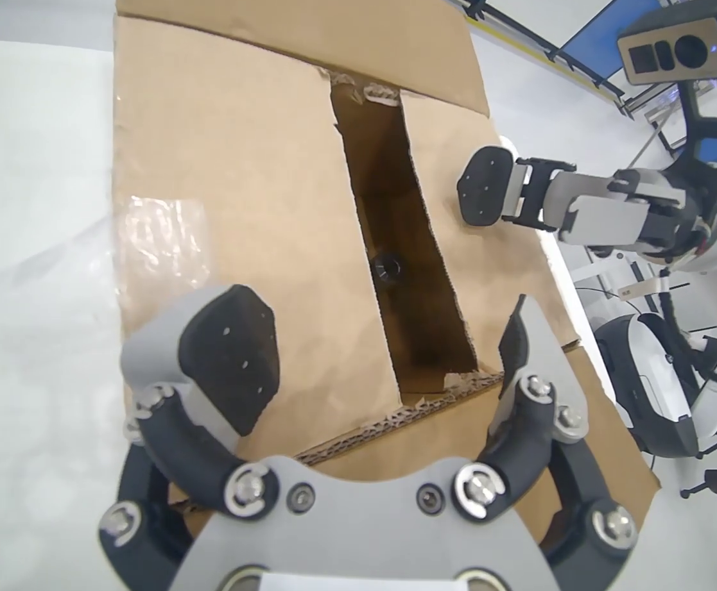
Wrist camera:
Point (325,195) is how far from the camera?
The camera is 17.4 cm from point (325,195).

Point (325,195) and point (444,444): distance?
15.0 cm

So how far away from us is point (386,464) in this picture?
Around 14.0 cm.

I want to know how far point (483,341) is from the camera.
21.1 cm or so.

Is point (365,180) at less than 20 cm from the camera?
No

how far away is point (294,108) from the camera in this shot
The camera is 17.8 cm from point (294,108).

